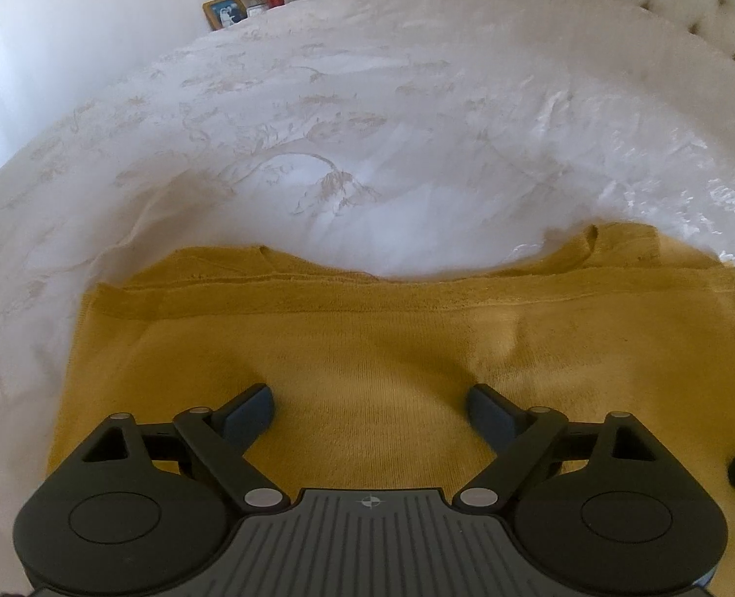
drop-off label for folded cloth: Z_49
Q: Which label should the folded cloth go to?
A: The folded cloth should go to Z_49.
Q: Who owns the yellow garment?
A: I can't tell who owns it from the photo.
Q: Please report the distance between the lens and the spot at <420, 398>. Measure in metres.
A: 0.134 meters.
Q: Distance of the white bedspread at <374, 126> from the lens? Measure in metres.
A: 0.285 meters.
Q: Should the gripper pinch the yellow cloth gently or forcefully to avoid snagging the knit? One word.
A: Gently
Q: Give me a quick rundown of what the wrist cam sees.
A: A mustard-yellow piece of fabric is laid out on a shiny, pale patterned cover. The dark gripper is at the bottom of the view with its two fingers over the fabric. A small framed picture is partly visible at the top edge.
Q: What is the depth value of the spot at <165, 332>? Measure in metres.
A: 0.157 meters.
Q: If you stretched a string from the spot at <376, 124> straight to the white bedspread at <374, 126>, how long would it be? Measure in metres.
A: 0.005 meters.
